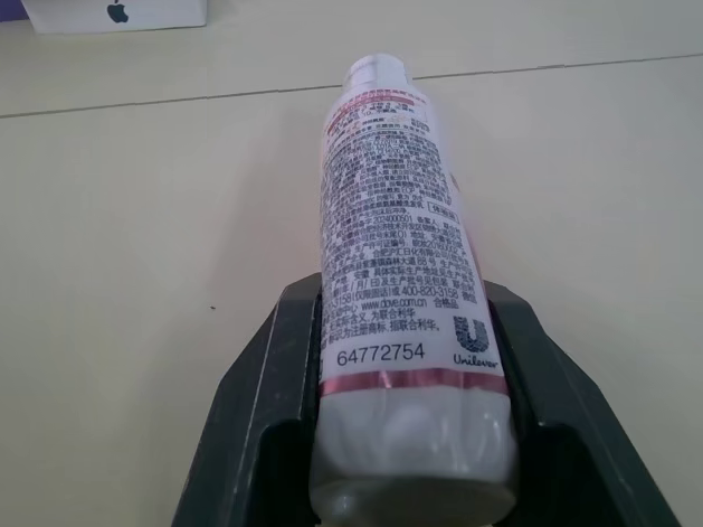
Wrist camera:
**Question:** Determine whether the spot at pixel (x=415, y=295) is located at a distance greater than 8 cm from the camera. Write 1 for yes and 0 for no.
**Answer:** 0

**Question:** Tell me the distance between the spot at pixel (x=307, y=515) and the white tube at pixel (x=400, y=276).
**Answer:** ~3.6 cm

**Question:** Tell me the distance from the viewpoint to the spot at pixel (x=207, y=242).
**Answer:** ~13.6 cm

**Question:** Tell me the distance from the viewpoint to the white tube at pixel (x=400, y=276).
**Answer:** ~6.5 cm

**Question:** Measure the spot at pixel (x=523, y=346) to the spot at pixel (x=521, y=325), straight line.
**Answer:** ~0.4 cm

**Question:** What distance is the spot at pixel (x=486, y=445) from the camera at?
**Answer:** ~5.5 cm

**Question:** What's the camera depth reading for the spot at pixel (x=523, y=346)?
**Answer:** ~6.4 cm

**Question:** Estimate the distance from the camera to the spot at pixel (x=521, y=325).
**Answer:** ~6.8 cm

